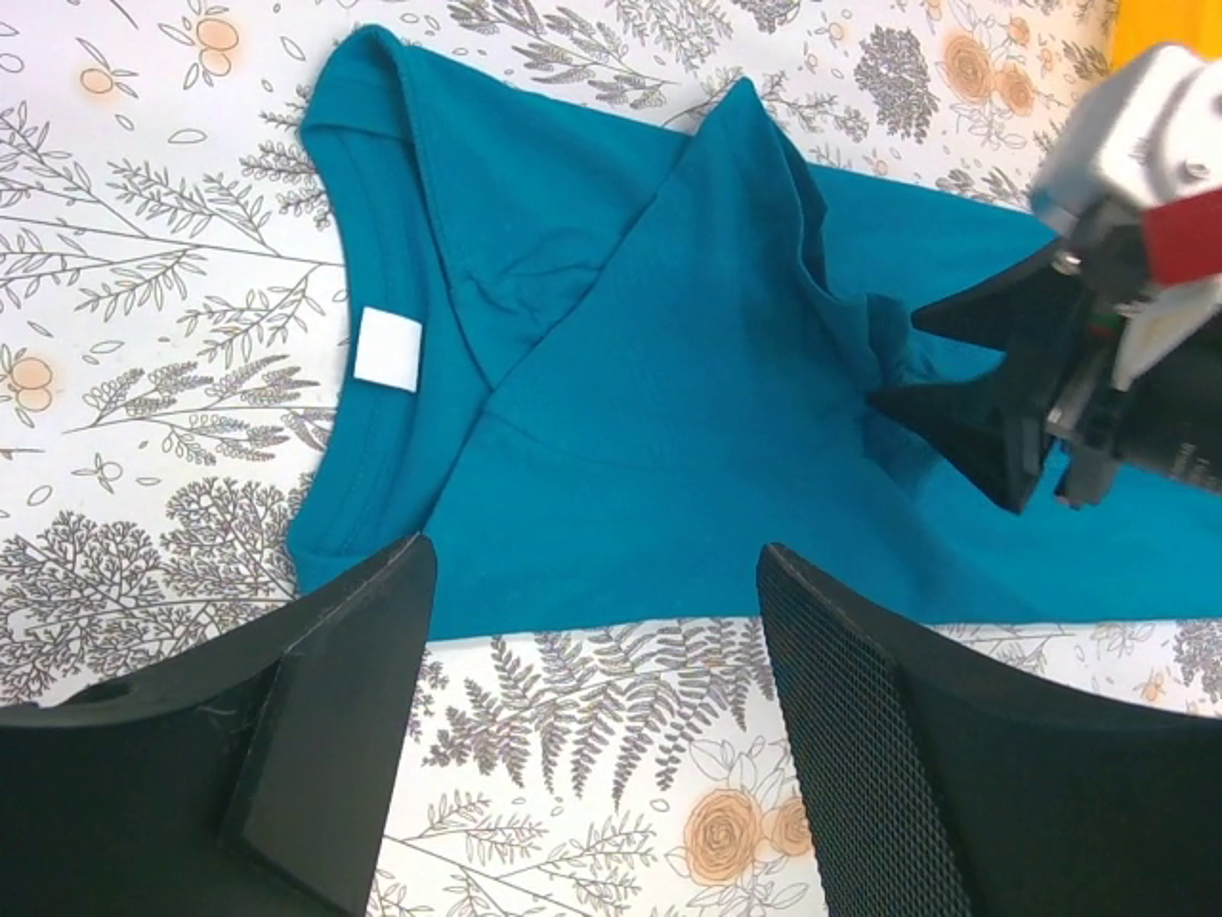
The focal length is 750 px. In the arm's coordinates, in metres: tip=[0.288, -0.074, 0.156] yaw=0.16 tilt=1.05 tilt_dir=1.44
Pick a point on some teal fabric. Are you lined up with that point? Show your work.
Teal fabric: pixel (663, 314)
Where the gripper would land if it went straight down: (420, 549)
Gap right in the picture ~ 0.096 m
Gap up in the picture ~ 0.099 m
Picture right, in the arm's axes = (cos(yaw), sin(yaw)) = (cos(0.16), sin(0.16)) = (0.987, 0.159)
Picture up, in the arm's axes = (-sin(yaw), cos(yaw)) = (-0.159, 0.987)
Move = gap right * picture right + gap up * picture up = 0.096 * (0.987, 0.159) + 0.099 * (-0.159, 0.987) = (0.079, 0.113) m
Target = tip + move = (0.288, -0.074) + (0.079, 0.113) = (0.367, 0.039) m
Distance to move = sqrt(0.079**2 + 0.113**2) = 0.138 m
Lined up (within 0.02 m)? 0.138 >= 0.02, so no
